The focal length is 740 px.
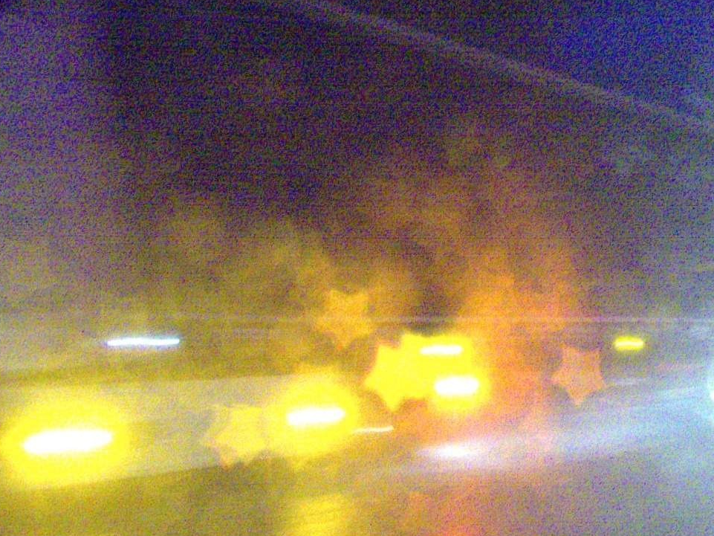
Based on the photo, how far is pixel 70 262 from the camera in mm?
5527

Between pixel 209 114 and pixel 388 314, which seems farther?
pixel 388 314

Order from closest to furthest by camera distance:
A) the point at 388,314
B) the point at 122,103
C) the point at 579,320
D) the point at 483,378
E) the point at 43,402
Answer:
the point at 43,402 → the point at 122,103 → the point at 388,314 → the point at 483,378 → the point at 579,320

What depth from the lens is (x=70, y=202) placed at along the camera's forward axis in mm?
5550

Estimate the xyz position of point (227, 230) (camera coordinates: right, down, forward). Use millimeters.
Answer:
(-979, -277, 6075)

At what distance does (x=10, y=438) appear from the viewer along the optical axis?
523 centimetres

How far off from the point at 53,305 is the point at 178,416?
1.16 m

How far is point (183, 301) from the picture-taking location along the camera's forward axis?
232 inches

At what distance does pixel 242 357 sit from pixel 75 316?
8.40ft

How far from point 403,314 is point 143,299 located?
2.24 metres

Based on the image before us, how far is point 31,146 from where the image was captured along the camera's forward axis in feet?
17.9

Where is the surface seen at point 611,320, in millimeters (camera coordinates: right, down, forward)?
(3001, 583, 8319)

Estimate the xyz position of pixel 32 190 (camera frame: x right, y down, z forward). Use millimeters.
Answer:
(-2131, -487, 5421)

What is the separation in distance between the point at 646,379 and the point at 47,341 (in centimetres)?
665

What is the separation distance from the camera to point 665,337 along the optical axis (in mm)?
9093

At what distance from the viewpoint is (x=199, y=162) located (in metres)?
5.96

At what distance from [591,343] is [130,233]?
4.89m

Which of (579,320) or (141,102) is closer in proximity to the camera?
(141,102)

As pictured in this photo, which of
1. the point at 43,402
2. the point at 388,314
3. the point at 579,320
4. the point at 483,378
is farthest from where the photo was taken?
the point at 579,320

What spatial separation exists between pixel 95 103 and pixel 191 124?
25.6 inches

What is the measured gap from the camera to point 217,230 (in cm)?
610

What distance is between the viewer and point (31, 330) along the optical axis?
211 inches
